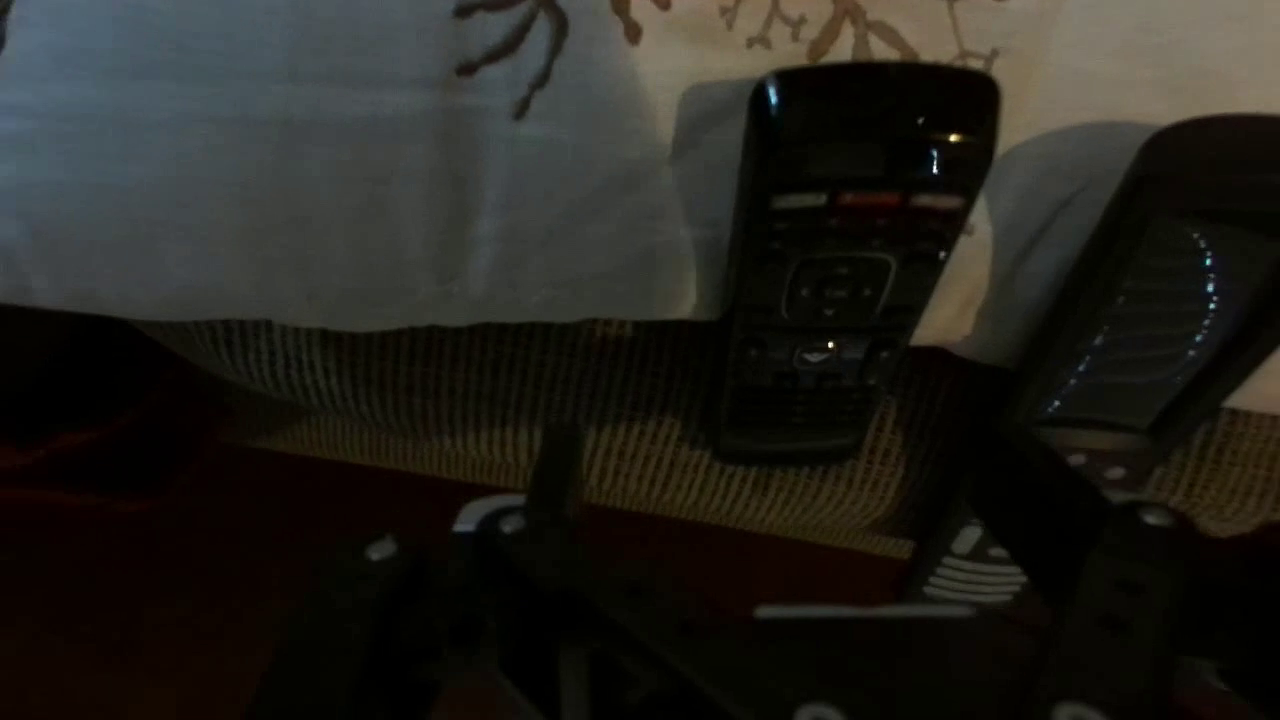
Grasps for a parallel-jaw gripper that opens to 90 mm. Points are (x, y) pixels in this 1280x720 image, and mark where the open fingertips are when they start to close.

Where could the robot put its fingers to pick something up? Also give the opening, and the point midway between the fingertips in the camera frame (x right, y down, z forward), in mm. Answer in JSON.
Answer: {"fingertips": [[687, 233], [972, 221]], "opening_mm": 73, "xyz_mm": [47, -34, 182]}

